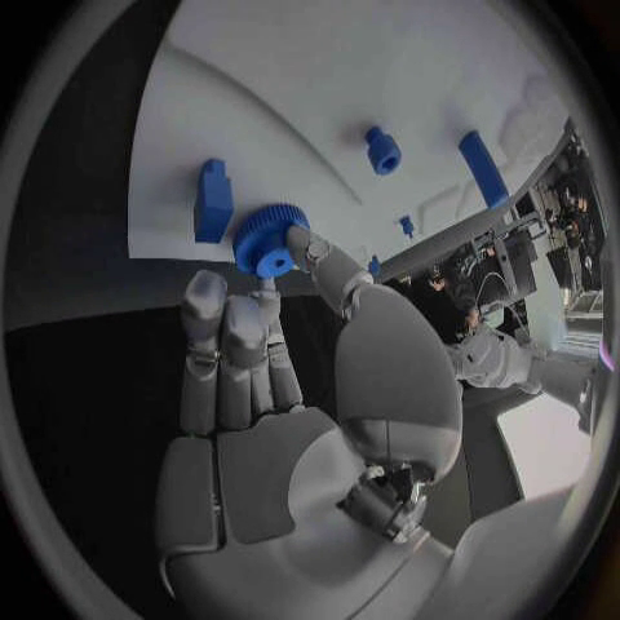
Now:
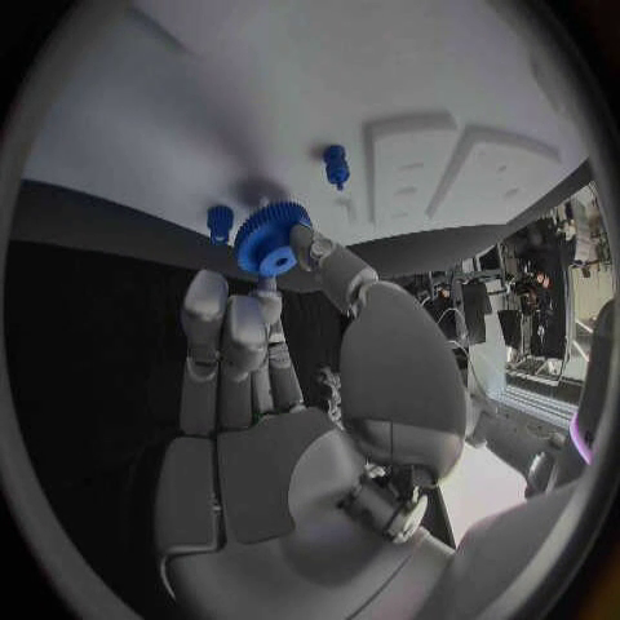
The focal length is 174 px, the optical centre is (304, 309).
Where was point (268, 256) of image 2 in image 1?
moved
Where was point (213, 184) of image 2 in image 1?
[342, 246]
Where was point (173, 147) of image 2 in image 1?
[332, 236]
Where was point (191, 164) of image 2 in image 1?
[336, 241]
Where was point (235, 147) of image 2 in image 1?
[361, 230]
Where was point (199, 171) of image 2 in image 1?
[339, 242]
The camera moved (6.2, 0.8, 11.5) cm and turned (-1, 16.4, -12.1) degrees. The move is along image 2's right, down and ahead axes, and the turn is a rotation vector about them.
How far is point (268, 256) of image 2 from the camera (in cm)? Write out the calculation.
In image 1: it moved, so can't triangulate
Estimated depth: about 11.5 cm
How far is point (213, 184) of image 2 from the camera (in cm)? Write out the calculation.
In image 1: (342, 246)
Lens distortion: too large to triangulate
Estimated depth: about 9.8 cm
